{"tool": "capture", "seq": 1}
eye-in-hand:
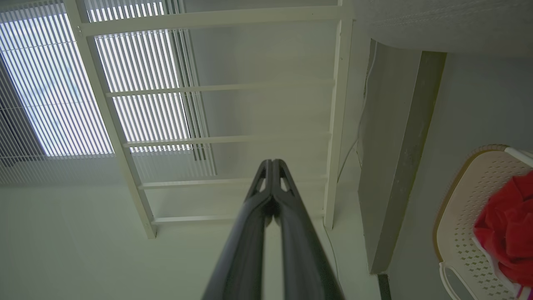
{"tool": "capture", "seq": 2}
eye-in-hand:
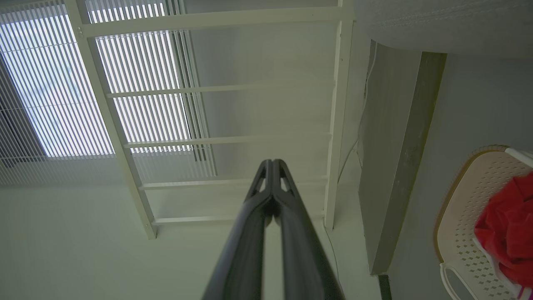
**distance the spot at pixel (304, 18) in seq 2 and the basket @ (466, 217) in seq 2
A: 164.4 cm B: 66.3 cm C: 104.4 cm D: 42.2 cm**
B: 66.3 cm

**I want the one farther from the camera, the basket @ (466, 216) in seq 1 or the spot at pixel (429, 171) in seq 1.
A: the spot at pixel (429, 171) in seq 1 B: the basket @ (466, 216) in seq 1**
A: the spot at pixel (429, 171) in seq 1

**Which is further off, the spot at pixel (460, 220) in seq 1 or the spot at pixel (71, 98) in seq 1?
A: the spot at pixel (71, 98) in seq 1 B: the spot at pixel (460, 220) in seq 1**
A: the spot at pixel (71, 98) in seq 1

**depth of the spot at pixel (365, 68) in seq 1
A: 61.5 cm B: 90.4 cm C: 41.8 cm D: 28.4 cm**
B: 90.4 cm

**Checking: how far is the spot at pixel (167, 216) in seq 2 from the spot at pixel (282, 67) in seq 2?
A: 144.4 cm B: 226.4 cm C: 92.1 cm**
C: 92.1 cm

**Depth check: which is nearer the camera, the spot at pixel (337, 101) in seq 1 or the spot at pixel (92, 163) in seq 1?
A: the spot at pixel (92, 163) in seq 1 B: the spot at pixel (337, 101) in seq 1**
B: the spot at pixel (337, 101) in seq 1

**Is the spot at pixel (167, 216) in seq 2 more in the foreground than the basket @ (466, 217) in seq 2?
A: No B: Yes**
A: No

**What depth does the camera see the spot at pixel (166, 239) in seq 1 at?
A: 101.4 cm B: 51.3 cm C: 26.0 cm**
A: 101.4 cm

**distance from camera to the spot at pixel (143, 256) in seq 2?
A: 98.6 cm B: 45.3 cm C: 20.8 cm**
A: 98.6 cm

